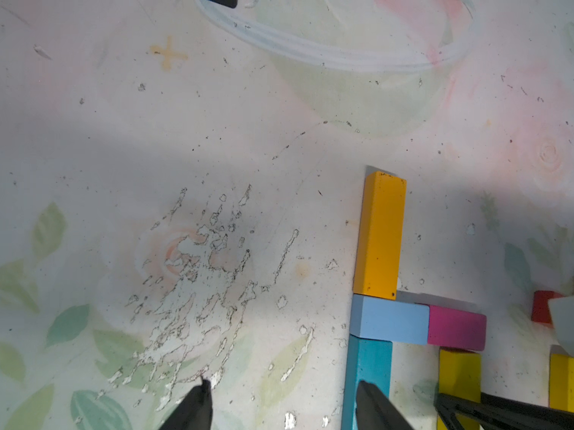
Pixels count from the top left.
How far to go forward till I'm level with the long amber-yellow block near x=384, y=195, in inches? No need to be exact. Estimated 5 in.
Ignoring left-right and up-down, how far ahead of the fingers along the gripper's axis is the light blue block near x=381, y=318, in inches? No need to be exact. 3 in more.
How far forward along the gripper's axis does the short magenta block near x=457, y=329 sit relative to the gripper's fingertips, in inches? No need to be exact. I'd say 4 in.
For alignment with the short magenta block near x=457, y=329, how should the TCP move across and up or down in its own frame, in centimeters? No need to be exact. The gripper should go 14 cm right and 7 cm down.
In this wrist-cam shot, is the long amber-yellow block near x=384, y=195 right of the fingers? Yes
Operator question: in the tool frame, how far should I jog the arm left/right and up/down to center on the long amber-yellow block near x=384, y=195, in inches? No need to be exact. You'd move 3 in right and 1 in up.
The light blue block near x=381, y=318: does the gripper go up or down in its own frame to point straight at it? To aim directly at the light blue block near x=381, y=318, the end effector must shift, in its own frame, down.
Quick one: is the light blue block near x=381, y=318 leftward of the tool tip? No
